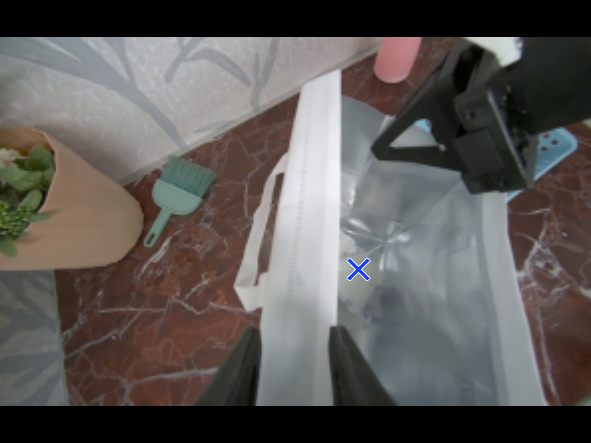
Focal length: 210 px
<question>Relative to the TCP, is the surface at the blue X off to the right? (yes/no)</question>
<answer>Yes</answer>
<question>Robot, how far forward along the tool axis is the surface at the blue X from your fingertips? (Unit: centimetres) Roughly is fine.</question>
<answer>20</answer>
